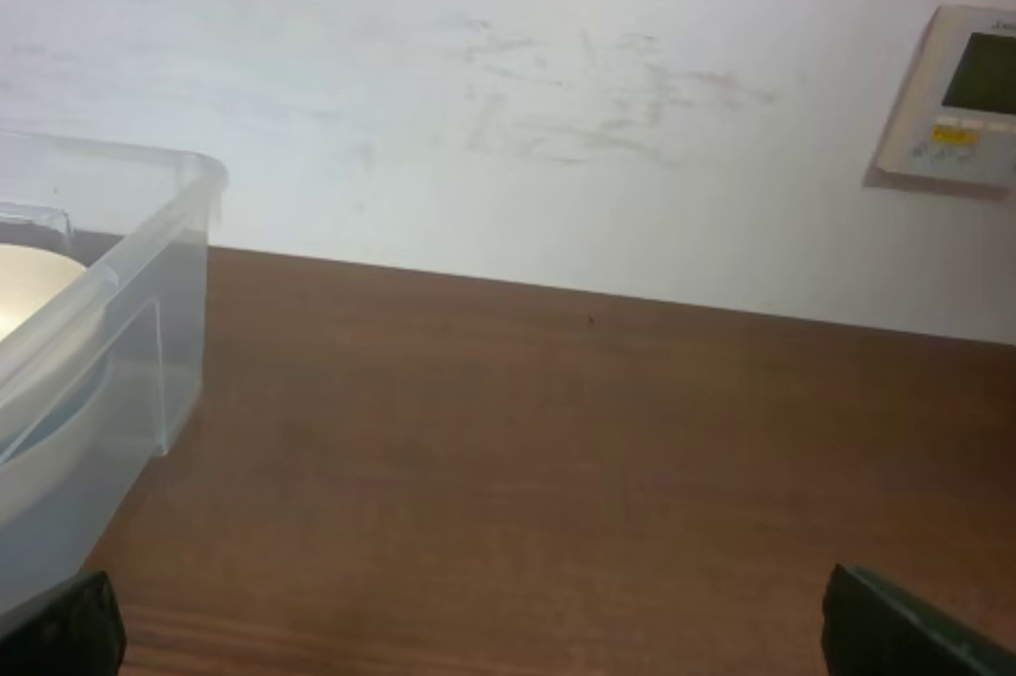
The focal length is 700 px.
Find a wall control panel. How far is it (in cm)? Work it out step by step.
Location: (1002, 93)
Edge pixels: (981, 184), (1004, 11)
Size in the image = sqrt((1004 - 981)^2 + (184 - 11)^2) = 175 px
Real size ≈ 12.6 cm
Depth = focal length * real size / size in the image = 700 * 12.6 / 175 = 50.4 cm
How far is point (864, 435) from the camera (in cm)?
46.6
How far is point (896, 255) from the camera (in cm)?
59.4
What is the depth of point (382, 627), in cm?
29.2
